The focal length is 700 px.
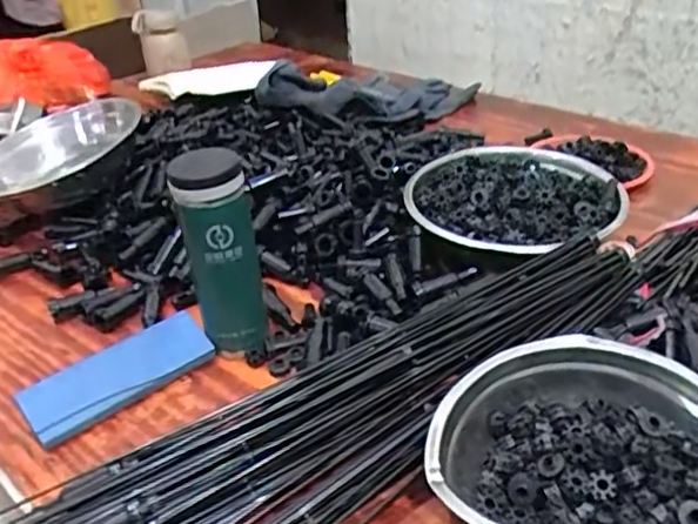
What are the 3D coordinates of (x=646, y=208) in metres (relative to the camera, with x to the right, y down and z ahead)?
(0.348, -0.062, 0.814)

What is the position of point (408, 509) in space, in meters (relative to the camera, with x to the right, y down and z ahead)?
(0.042, 0.175, 0.495)

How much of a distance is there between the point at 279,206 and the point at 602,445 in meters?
0.43

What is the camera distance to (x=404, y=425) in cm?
52.6

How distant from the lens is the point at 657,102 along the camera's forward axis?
179.3cm

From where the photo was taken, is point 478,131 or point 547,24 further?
point 547,24

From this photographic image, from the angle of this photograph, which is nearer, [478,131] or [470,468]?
[470,468]

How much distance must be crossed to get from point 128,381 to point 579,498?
0.38 meters

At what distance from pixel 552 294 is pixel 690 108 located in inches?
54.99

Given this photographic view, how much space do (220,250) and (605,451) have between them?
0.33 m

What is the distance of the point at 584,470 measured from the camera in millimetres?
471

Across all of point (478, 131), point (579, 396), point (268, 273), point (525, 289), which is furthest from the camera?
point (478, 131)

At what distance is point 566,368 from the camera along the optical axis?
1.733ft

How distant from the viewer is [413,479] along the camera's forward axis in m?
0.50

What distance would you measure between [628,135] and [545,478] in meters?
0.68

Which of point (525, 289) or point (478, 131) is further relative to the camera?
point (478, 131)

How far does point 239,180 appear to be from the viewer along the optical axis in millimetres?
561

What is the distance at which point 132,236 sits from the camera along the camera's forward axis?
79.2cm

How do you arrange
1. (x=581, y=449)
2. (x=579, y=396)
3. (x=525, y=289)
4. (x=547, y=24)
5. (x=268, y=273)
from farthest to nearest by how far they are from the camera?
(x=547, y=24) → (x=268, y=273) → (x=525, y=289) → (x=579, y=396) → (x=581, y=449)

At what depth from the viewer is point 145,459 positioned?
50.7cm

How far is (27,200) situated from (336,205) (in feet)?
1.35

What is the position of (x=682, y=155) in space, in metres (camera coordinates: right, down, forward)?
(0.448, -0.143, 0.938)

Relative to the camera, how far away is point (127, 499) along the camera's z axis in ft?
1.56
